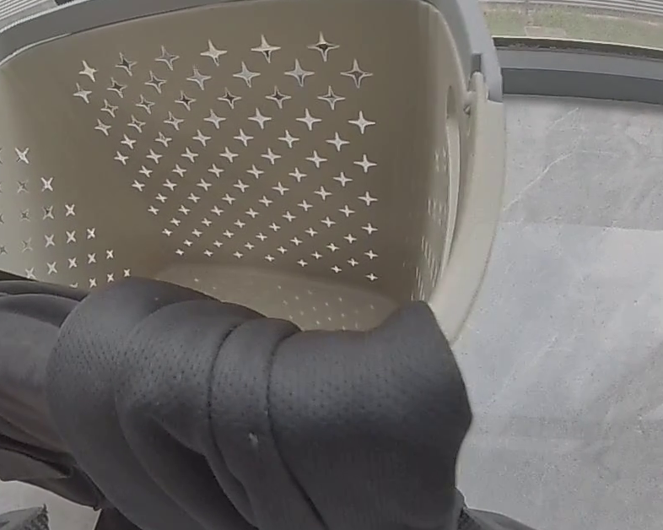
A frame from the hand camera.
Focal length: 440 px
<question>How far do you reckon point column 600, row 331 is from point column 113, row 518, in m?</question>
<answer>0.551 metres</answer>
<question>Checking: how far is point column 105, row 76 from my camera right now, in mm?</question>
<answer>321 millimetres</answer>
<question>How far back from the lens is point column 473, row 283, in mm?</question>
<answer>102 millimetres</answer>
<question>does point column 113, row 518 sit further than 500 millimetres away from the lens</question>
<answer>No</answer>
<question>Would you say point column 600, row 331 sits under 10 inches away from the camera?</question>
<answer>No</answer>
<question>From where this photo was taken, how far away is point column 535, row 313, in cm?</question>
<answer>48.2 centimetres</answer>
